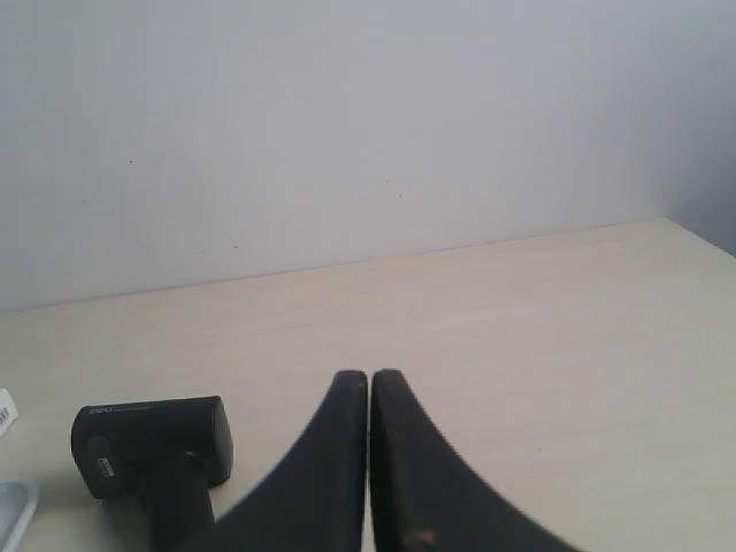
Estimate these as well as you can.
(1) What's the depth of the spot at <219, 354> in this frame? Answer in cm.
Solution: 54.9 cm
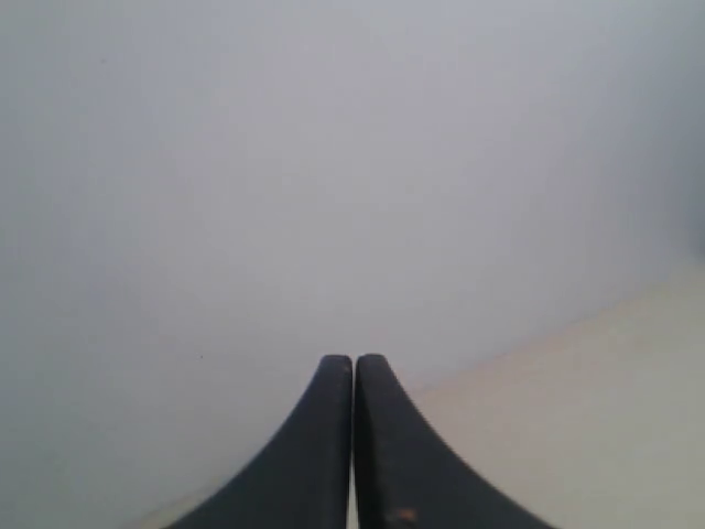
(2) What's the depth of the spot at <329, 130> in this frame? Answer in cm.
Solution: 50.5 cm
